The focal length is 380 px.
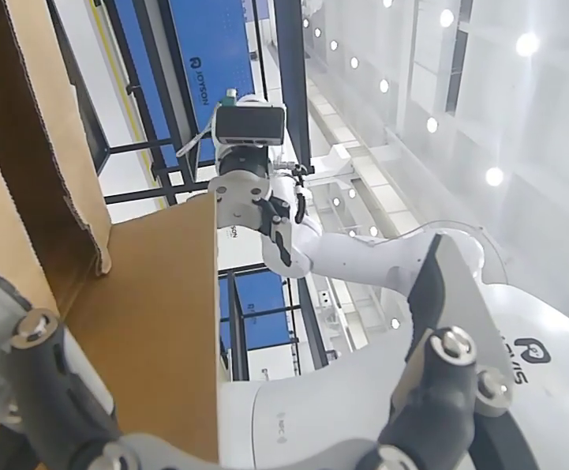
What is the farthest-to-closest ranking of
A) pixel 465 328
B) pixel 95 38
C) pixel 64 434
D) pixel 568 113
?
pixel 568 113 > pixel 95 38 > pixel 465 328 > pixel 64 434

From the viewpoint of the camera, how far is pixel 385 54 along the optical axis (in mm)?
5939

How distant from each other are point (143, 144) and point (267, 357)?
308.3 cm

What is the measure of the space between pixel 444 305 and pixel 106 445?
0.265ft

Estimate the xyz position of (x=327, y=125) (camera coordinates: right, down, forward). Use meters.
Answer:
(0.787, -1.980, 6.905)

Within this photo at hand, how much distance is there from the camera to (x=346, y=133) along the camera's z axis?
6.818 metres

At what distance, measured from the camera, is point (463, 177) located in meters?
5.196

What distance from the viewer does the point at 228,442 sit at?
0.494 m

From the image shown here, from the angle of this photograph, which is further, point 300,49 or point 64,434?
point 300,49

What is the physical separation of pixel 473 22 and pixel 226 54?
11.196 ft

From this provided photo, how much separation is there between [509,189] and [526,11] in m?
1.917

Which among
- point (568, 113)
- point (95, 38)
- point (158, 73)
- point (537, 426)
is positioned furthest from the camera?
point (568, 113)

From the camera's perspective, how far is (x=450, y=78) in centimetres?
502.3

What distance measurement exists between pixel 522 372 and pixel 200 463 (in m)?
0.441

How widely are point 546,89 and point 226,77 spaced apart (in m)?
3.356

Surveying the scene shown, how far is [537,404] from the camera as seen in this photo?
1.258 feet

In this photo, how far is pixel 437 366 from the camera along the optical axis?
0.079 meters

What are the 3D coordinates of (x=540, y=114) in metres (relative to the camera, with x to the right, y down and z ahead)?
(2.723, -1.285, 4.126)

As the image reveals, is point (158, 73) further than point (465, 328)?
Yes

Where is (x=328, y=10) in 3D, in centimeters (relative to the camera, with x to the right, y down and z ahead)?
(80.3, -401.7, 665.6)

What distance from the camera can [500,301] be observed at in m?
0.488

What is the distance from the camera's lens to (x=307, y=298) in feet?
5.482

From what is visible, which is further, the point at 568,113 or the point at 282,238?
the point at 568,113
